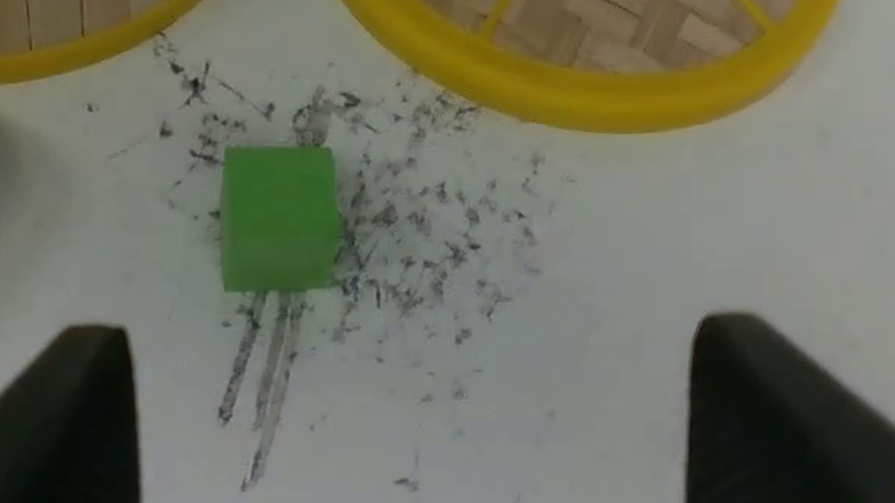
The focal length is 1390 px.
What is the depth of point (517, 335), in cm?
45.4
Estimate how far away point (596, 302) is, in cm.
46.6
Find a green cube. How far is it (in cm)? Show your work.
Pixel: (281, 181)
Edge pixels: (281, 147), (281, 290)
Size in pixels = 290 - 147 = 143 px
Actual size ~ 4.6 cm
Distance from the camera = focal length * actual size / size in pixels = 1390 * 4.6 / 143 = 44.7 cm
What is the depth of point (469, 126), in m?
0.505
